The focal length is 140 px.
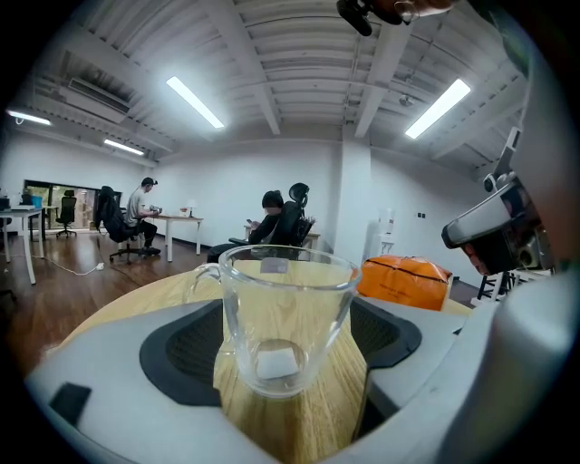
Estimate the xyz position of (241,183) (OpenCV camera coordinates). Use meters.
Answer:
(-1.002, -1.011, 2.771)

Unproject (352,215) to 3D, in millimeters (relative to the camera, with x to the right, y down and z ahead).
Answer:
(1135, -276, 2317)

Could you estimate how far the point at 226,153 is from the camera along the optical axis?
2797 millimetres

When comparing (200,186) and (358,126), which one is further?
(200,186)

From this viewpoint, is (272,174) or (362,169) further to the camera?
(272,174)

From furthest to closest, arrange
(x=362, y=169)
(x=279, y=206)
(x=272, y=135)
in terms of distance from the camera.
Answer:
(x=272, y=135) → (x=362, y=169) → (x=279, y=206)

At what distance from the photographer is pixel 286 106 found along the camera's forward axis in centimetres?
198.1

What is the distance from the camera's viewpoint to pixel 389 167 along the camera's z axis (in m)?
2.222

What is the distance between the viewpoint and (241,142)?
2685 mm

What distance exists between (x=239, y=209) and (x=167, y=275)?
184.0 centimetres

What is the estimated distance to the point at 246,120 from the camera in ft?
7.991

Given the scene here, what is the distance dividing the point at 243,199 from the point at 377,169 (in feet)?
9.129

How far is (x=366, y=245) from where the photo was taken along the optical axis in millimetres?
2424

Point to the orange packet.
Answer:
(403,280)

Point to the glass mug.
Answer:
(285,317)

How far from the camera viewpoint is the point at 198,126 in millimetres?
2229

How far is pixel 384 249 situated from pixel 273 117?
114.56 inches

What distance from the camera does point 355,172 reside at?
224.7 cm

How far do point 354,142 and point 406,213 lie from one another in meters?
1.713
